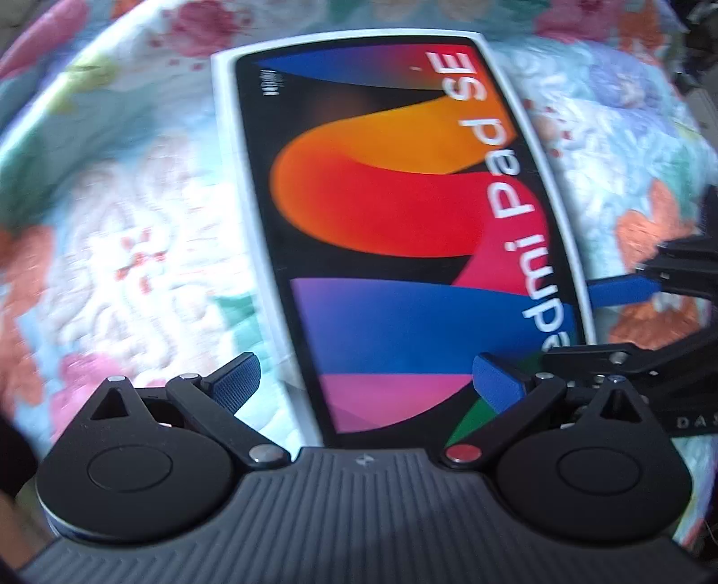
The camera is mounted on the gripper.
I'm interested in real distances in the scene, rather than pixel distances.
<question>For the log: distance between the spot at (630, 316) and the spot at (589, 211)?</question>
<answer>The direct distance between the spot at (630, 316) and the spot at (589, 211) works out to 9.2 cm.</answer>
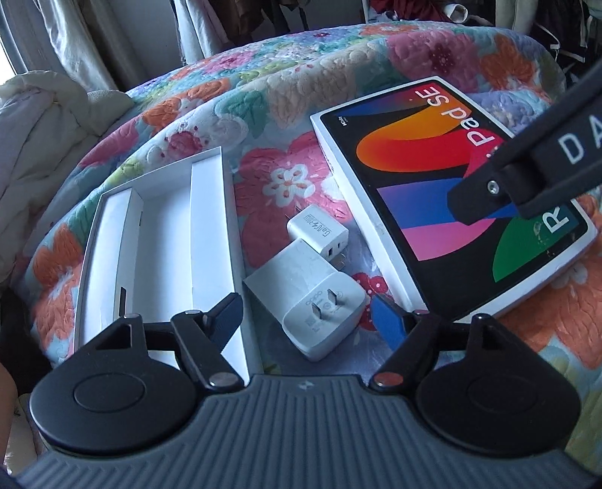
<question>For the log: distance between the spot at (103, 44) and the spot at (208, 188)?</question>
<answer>The direct distance between the spot at (103, 44) and the spot at (208, 188) works out to 143.7 cm.</answer>
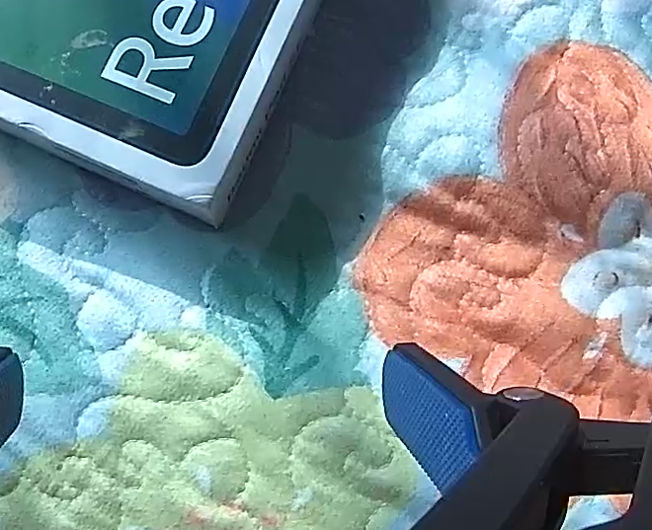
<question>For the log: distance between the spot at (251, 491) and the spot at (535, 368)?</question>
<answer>The direct distance between the spot at (251, 491) and the spot at (535, 368) works out to 10.0 cm.</answer>
